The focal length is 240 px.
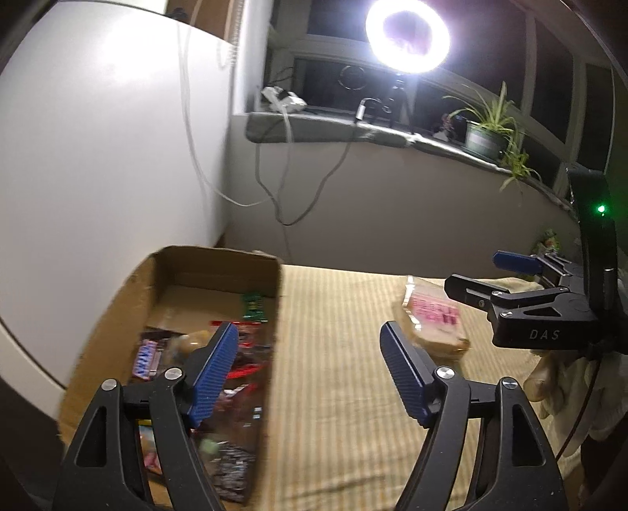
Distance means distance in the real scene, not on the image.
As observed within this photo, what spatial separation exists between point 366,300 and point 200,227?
38.7cm

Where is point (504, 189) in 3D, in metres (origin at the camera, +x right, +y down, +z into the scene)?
(0.631, -0.234, 0.568)

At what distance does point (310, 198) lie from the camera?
2.102 feet

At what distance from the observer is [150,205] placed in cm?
29.9

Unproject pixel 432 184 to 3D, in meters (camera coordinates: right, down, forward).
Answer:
(0.345, -0.216, 0.593)

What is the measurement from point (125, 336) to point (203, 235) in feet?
1.181

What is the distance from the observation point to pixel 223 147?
21.10 inches

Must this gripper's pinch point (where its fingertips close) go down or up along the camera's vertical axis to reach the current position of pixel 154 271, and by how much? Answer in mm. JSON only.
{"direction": "up", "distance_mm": 23}

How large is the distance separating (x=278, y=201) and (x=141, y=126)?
442 mm

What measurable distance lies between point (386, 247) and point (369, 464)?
0.637 metres

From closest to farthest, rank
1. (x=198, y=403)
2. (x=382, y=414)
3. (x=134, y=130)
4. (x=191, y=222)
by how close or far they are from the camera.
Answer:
1. (x=198, y=403)
2. (x=382, y=414)
3. (x=134, y=130)
4. (x=191, y=222)

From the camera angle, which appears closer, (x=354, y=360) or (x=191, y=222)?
(x=354, y=360)

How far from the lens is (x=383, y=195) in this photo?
2.046 feet

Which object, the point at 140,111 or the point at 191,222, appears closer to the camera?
the point at 140,111

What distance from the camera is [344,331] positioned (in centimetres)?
27.6

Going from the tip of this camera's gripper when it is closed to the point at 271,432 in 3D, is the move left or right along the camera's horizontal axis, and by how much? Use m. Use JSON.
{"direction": "left", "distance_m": 0.034}

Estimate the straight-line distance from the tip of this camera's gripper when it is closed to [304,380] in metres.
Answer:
0.124

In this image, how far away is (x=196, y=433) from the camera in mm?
146

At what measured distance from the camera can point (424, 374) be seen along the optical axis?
2.86 inches

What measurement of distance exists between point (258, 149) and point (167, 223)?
1.052 ft

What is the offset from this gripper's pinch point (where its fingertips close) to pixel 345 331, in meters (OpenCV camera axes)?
(0.043, 0.047, 0.144)

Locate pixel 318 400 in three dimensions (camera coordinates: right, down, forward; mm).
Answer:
(9, 133, 205)

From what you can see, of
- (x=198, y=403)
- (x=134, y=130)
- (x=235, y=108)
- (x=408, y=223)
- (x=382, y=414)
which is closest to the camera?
(x=198, y=403)

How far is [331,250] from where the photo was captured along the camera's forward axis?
734 mm

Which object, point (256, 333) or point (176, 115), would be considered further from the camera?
point (176, 115)

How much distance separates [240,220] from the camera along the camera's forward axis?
0.685 meters

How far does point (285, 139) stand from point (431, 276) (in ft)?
2.134
